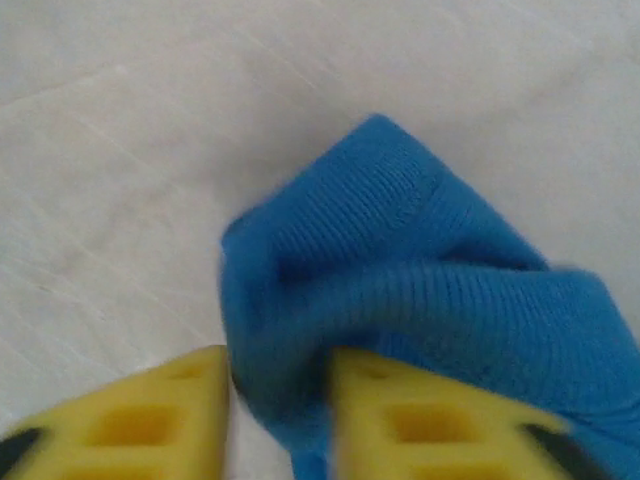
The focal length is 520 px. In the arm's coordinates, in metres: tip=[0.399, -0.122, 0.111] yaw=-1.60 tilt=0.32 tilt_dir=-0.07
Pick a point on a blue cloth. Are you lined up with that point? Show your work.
Blue cloth: pixel (377, 252)
Spot straight below the gripper: (281, 373)
Offset right in the picture ≈ 0.020 m
Offset up in the picture ≈ 0.018 m
Picture right, in the arm's axes = (cos(yaw), sin(yaw)) = (cos(-1.60), sin(-1.60)) = (-0.029, -1.000)
Picture up, in the arm's axes = (-sin(yaw), cos(yaw)) = (1.000, -0.029)
Move = offset right * picture right + offset up * picture up = 0.020 * (-0.029, -1.000) + 0.018 * (1.000, -0.029) = (0.017, -0.021) m
Goal = tip + move = (0.399, -0.122) + (0.017, -0.021) = (0.416, -0.143) m
Distance to move = sqrt(0.017^2 + (-0.021)^2) = 0.027 m
Lined up (within 0.02 m)? 0.027 >= 0.02, so no
